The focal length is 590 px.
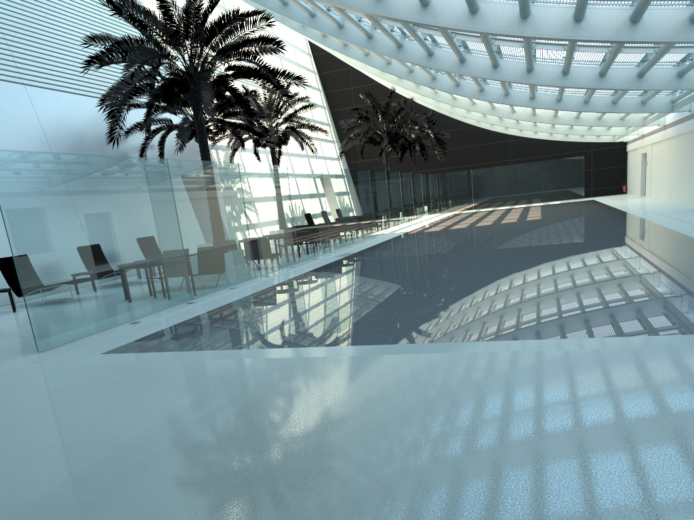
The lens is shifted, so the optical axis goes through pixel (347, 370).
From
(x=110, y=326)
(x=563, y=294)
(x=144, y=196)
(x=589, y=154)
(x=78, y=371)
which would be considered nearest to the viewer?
(x=78, y=371)

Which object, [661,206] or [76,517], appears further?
[661,206]

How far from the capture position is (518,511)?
9.37ft

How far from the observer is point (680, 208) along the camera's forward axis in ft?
68.8

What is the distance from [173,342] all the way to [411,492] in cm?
565

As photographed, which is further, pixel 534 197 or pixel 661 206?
pixel 534 197

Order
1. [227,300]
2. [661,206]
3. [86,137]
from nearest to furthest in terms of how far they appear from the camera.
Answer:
[227,300] → [86,137] → [661,206]

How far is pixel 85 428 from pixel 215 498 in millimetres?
1991

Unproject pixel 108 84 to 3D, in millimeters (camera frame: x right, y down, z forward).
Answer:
(-8126, -9699, 20098)

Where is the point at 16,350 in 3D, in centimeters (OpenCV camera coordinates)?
(-474, -28, 848)

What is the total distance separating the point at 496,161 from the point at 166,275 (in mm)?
34732

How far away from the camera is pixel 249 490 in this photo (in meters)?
3.39

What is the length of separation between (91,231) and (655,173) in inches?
1120

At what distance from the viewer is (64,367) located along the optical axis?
23.0ft

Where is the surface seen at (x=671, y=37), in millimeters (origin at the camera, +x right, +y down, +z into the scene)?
(5737, -5871, 10430)

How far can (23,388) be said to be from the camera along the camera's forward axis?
20.6 ft

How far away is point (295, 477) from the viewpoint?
348cm

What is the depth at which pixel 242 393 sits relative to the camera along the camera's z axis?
5242 mm

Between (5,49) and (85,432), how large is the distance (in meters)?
16.7

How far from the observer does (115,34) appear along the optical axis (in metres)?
21.1

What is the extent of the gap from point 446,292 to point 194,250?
17.3ft

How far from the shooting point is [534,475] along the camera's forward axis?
3.18 metres

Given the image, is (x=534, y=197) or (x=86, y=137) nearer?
(x=86, y=137)
